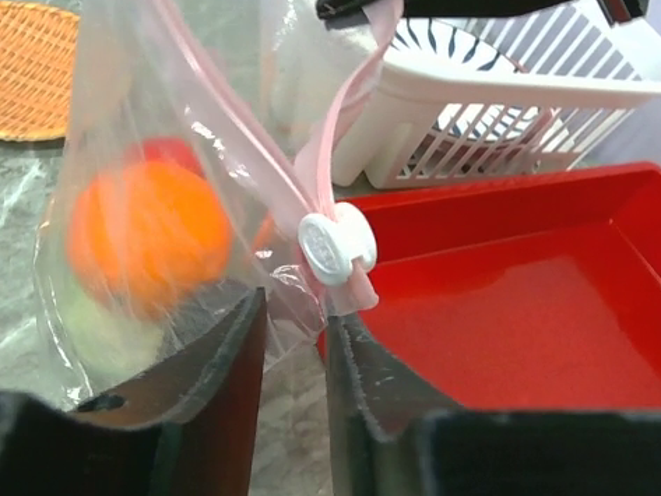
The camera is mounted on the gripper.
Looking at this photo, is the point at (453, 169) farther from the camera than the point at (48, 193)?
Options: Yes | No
Yes
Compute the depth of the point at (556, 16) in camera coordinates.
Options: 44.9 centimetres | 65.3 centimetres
65.3 centimetres
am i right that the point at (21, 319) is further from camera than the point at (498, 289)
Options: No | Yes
No
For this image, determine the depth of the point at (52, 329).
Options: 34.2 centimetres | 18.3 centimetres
34.2 centimetres
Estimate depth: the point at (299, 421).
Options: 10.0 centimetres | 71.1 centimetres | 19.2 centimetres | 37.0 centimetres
37.0 centimetres
